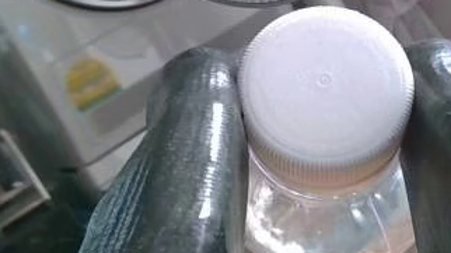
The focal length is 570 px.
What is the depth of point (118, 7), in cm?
100.7
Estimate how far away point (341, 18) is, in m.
0.095
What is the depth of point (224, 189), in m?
0.065
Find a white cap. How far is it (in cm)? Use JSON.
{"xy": [325, 74], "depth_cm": 9.0}
